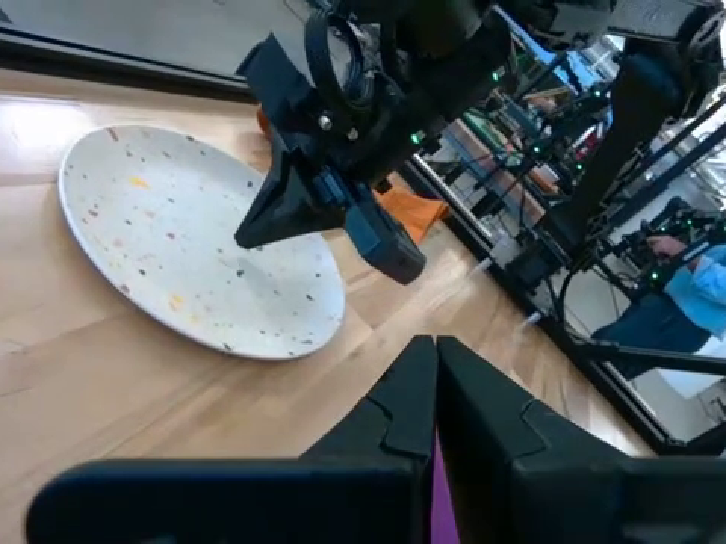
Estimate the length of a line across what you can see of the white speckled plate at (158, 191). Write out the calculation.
Actual size ≈ 19.1 cm
Edges: (83, 139), (320, 346)
Apparent size = sqrt((320 - 83)^2 + (346 - 139)^2) = 315 px
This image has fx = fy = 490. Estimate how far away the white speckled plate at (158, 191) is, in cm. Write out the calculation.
Depth = focal length * actual size / apparent size = 490 * 19.1 / 315 = 29.7 cm
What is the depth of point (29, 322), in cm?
20.2
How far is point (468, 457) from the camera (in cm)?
7.7
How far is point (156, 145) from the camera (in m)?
0.344
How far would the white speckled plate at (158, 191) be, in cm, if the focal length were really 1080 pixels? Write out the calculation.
Depth = focal length * actual size / apparent size = 1080 * 19.1 / 315 = 65.5 cm
